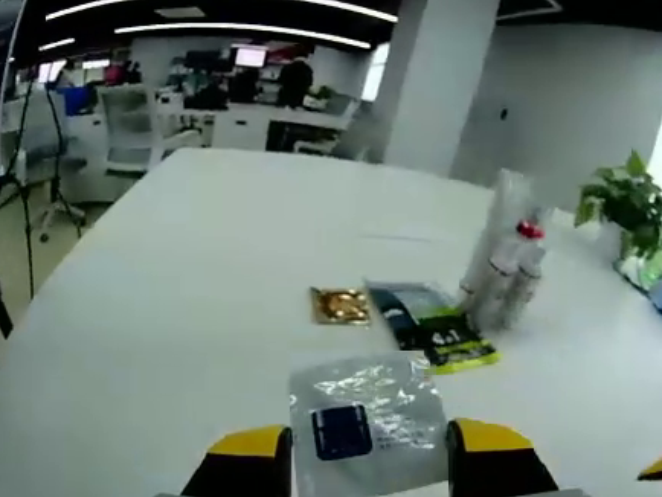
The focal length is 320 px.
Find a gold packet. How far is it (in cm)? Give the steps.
Pixel: (340, 305)
Edge pixels: (311, 305), (369, 305)
Apparent size = 369 - 311 = 58 px
True size: about 6.6 cm
Depth = focal length * true size / apparent size = 320 * 6.6 / 58 = 36.4 cm
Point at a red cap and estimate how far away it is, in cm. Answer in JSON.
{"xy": [530, 230], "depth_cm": 35.8}
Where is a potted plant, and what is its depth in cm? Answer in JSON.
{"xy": [630, 211], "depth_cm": 75.2}
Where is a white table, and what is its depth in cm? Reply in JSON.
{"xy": [180, 307], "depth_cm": 29.3}
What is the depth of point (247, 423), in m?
0.211
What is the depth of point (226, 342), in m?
0.273
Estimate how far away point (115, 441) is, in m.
0.156
